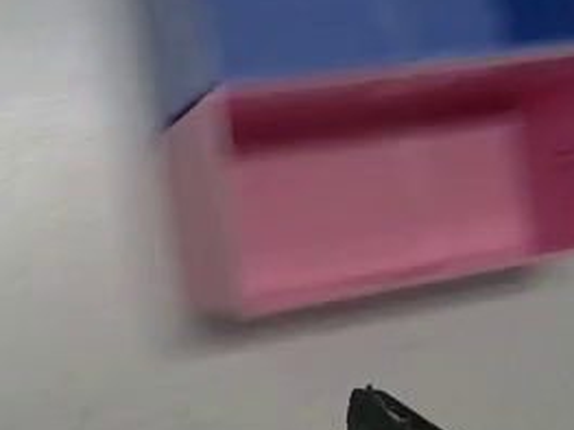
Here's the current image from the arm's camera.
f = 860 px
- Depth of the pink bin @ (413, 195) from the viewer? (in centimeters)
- approximately 38.0 centimeters
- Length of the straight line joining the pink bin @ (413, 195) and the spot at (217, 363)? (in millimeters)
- approximately 112 millimeters
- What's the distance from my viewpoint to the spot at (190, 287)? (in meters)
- approximately 0.337 meters
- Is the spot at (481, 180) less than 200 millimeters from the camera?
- no
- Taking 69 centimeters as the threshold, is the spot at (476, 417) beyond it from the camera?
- no
